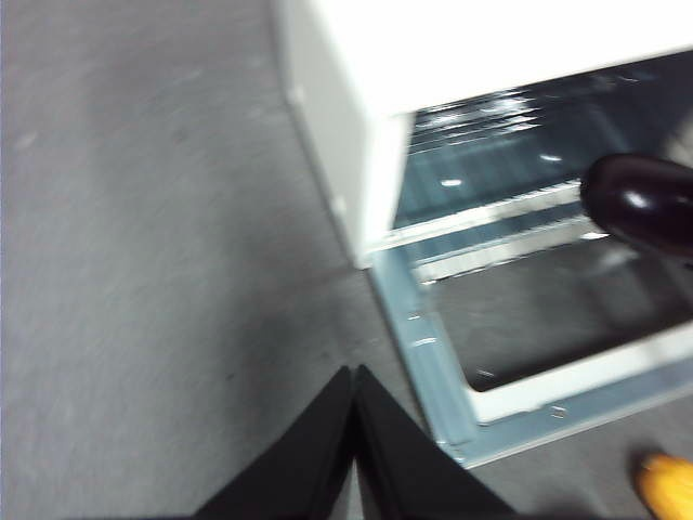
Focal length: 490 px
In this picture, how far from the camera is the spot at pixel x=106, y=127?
48.6 centimeters
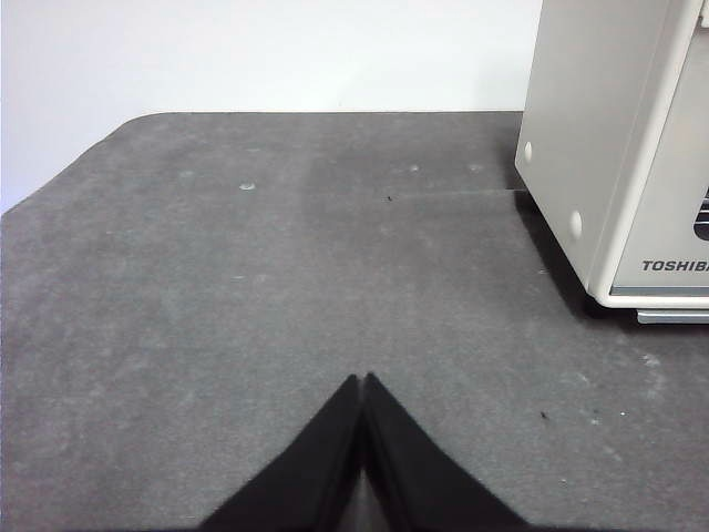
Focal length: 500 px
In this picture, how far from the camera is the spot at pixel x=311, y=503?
7.2 centimeters
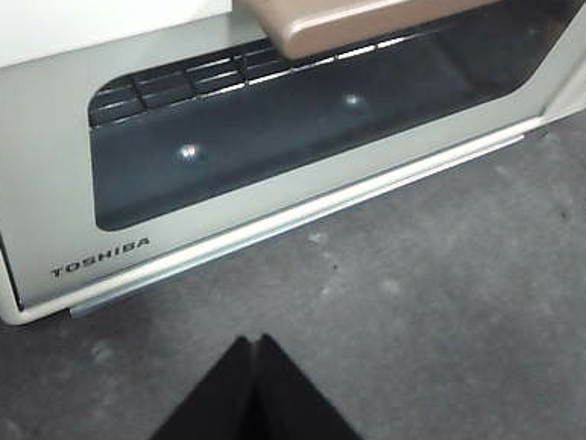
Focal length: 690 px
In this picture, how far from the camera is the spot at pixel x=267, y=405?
9.6 centimeters
